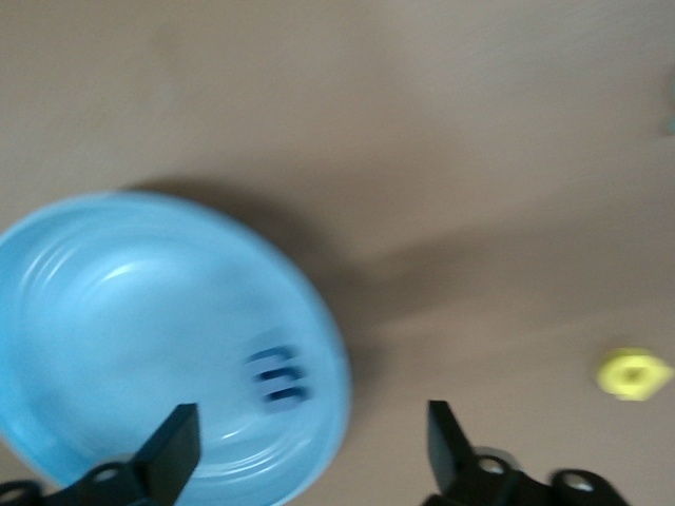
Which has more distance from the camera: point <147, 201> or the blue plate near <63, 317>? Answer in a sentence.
As for the blue plate near <63, 317> and point <147, 201>, the farther away is the blue plate near <63, 317>.
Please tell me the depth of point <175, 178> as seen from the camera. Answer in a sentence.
Looking through the camera, point <175, 178> is about 19.6cm away.
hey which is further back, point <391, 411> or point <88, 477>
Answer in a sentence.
Given point <391, 411> and point <88, 477>, the farther one from the lens is point <391, 411>.
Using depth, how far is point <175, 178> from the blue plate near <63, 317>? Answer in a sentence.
A string stretched from point <175, 178> to the blue plate near <63, 317> would measure 10.1cm.
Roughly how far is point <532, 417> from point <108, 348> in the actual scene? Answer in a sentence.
From point <532, 417> to point <108, 348> it is 24.0cm.
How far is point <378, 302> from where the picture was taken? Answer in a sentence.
Seen from the camera, point <378, 302> lies at a depth of 21.1cm.
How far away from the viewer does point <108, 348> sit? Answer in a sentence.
Point <108, 348> is at a depth of 22.4cm.
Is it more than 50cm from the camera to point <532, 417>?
Nope.
